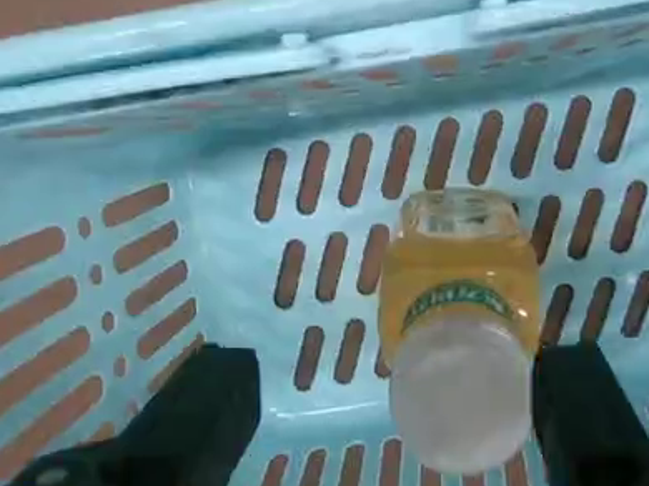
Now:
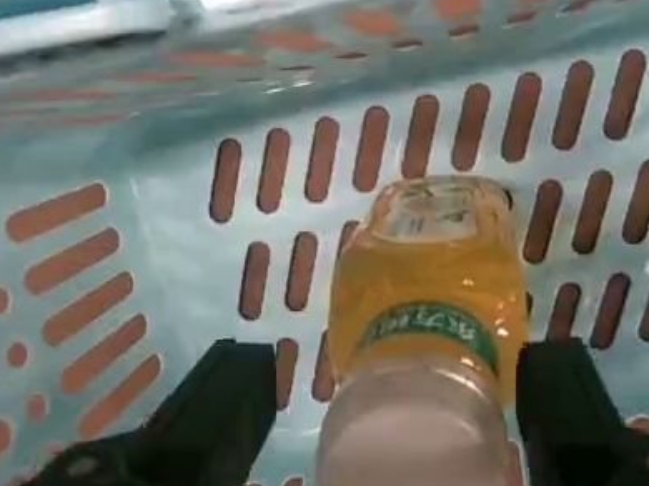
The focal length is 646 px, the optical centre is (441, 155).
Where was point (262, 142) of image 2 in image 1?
[304, 152]
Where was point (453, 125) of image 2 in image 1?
[470, 145]
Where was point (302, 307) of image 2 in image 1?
[330, 298]
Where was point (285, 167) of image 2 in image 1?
[323, 175]
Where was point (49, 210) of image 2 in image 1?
[130, 202]
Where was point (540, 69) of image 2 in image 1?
[546, 100]
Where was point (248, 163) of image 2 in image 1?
[291, 170]
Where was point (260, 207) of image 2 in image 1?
[299, 209]
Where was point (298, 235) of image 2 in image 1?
[331, 235]
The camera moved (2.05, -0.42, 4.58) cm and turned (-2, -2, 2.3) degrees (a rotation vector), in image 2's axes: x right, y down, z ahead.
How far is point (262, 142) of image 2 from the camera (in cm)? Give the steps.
In image 1: (304, 152)
Lens distortion: small
Corrected for the turn = (304, 152) rotated by (2, 2, -2.3) degrees = (327, 135)
Disparity in x = 327 - 262 = 65 px
Pixels from centre = 327 - 441 = -114 px
Depth = (focal length × move right - pixels from centre × move ahead) / disparity = (646 × 2.05 - (-114) × 4.58) / 65 = (1324.3 - (-522.12)) / 65 = 1846.42 / 65 = 28.4 cm
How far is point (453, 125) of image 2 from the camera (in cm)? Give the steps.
In image 1: (470, 145)
Lens distortion: small
Corrected for the turn = (470, 145) rotated by (2, 2, -2.3) degrees = (492, 121)
Disparity in x = 492 - 453 = 39 px
Pixels from centre = 492 - 441 = 51 px
Depth = (focal length × move right - pixels from centre × move ahead) / disparity = (646 × 2.05 - 51 × 4.58) / 39 = (1324.3 - 233.58) / 39 = 1090.72 / 39 = 28.0 cm
